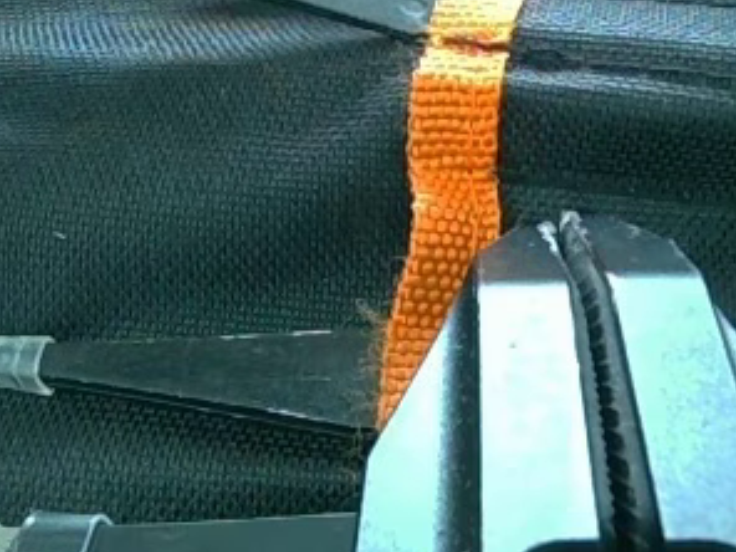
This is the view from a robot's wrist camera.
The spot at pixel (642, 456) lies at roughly 6.2 cm from the camera.
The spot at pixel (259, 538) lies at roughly 9.6 cm from the camera.
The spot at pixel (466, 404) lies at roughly 6.9 cm from the camera.
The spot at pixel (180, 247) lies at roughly 11.8 cm from the camera.
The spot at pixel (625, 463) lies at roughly 6.2 cm from the camera.
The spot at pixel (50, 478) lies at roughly 10.2 cm from the camera.
